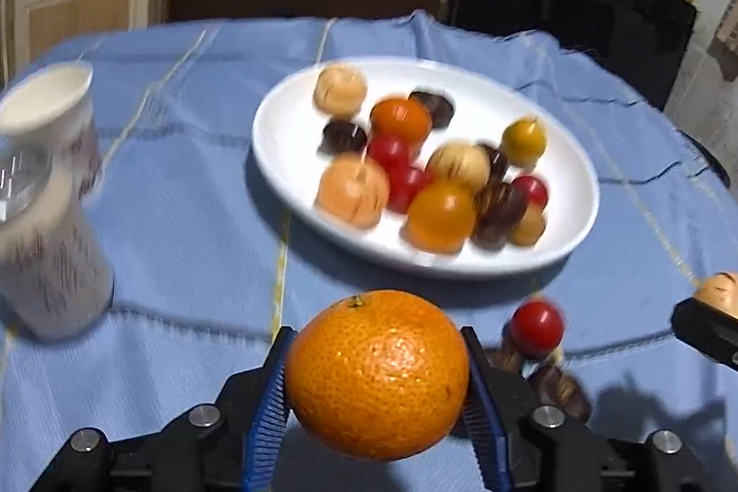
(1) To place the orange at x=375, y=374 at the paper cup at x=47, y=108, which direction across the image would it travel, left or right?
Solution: Left.
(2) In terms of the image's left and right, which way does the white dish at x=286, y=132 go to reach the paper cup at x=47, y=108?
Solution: Left.
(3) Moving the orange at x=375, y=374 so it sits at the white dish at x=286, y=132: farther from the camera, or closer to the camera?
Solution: Farther.
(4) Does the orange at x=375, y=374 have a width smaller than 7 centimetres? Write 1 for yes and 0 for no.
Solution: 1
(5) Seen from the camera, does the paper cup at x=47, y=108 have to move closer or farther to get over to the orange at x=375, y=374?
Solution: Closer.
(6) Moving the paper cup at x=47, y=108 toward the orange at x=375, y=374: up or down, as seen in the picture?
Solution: Down.
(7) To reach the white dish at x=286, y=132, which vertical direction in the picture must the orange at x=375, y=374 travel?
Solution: Up.
